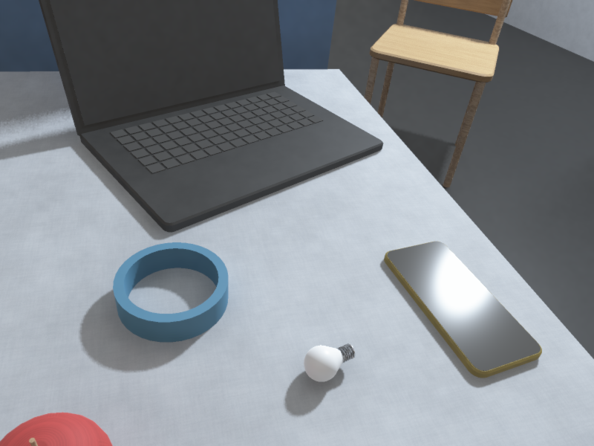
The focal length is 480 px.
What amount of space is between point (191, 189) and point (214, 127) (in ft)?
0.474

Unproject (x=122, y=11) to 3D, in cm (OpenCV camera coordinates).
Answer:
(-21.1, -25.5, 58.2)

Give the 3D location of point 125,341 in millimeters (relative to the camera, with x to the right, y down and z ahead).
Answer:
(-134, 92, 374)

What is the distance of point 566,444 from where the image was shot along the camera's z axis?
0.342 metres

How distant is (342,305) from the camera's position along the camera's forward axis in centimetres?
42.6

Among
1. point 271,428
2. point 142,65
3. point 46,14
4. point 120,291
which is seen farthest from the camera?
point 142,65

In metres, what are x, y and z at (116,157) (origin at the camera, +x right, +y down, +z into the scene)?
(-0.209, -0.076, 0.559)

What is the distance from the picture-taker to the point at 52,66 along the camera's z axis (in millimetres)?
839

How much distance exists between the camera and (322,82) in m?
0.828

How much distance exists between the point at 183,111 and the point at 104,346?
0.387 meters

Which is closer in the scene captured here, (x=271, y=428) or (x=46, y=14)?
(x=271, y=428)

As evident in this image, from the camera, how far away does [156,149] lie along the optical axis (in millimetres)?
578

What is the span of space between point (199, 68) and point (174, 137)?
0.125 m

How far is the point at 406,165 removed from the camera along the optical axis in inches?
24.88

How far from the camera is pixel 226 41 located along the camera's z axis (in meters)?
0.684

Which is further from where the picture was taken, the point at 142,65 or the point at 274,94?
the point at 274,94

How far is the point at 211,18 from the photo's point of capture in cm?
65.9

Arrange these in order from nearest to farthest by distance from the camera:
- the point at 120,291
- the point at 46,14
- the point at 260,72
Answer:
the point at 120,291, the point at 46,14, the point at 260,72

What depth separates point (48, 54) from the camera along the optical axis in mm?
826

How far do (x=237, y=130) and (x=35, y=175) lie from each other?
0.805 feet

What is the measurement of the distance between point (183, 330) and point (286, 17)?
0.702m

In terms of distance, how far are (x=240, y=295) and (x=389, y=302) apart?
134mm

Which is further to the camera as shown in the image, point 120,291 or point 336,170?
point 336,170
